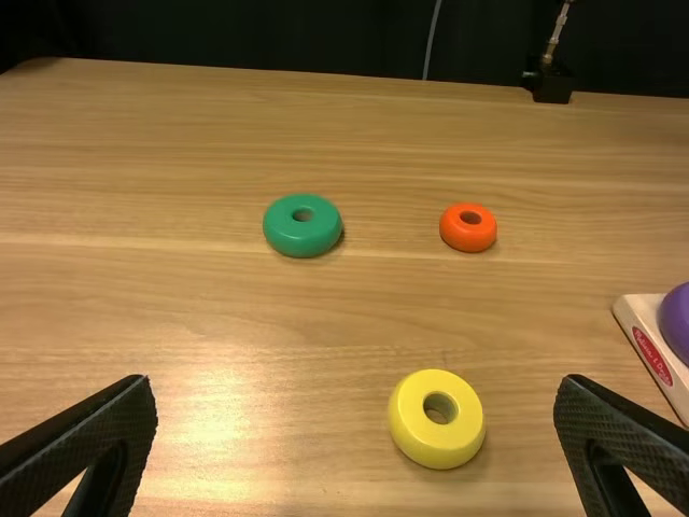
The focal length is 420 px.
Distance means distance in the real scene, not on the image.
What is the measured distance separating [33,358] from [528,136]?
48.6cm

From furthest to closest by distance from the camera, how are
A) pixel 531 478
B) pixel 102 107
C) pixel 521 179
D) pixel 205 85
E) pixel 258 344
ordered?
pixel 205 85, pixel 102 107, pixel 521 179, pixel 258 344, pixel 531 478

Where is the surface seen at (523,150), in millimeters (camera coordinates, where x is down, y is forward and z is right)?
(-113, 445, 186)

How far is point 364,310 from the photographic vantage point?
273mm

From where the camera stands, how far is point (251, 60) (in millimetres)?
583

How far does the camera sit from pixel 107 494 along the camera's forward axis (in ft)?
0.22

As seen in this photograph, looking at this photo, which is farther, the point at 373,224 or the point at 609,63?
the point at 609,63

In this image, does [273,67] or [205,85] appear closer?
[205,85]

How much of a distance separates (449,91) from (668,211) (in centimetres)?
29.4

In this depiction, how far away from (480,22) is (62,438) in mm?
622

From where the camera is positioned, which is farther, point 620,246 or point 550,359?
point 620,246

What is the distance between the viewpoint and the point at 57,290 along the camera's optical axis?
0.884 feet

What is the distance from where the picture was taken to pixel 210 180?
1.212ft

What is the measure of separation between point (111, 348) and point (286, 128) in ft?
0.95

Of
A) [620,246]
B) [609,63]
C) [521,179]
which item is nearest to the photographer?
[620,246]

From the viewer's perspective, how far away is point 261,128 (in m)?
0.44

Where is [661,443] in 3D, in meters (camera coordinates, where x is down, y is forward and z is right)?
(0.028, 0.062, 0.046)

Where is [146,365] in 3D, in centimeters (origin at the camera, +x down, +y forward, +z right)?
(6.1, 23.5, -11.3)

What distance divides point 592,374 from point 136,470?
0.25 m

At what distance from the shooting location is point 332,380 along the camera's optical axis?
235mm

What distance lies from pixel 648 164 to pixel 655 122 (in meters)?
0.13

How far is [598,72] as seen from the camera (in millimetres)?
593

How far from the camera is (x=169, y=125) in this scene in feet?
1.43
